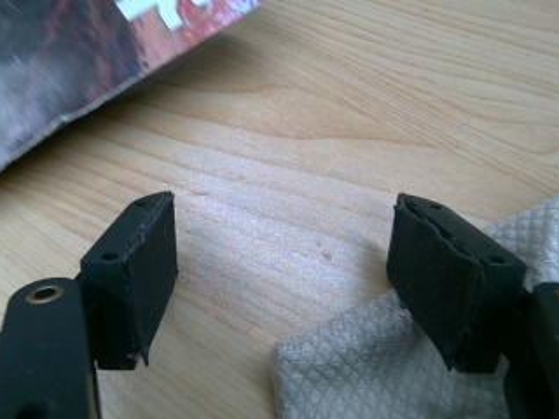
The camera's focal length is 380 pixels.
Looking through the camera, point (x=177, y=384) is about 90 mm away.
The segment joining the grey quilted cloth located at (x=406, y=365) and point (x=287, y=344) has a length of 28 mm.
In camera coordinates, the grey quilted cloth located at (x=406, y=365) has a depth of 92 mm.
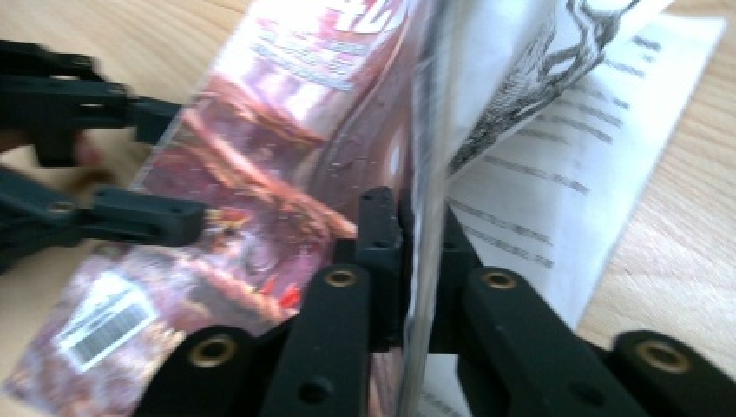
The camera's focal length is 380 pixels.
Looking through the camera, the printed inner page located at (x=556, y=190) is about 140 mm away.
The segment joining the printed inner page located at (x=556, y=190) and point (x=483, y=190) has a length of 26 mm.
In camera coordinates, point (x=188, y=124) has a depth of 179 mm.
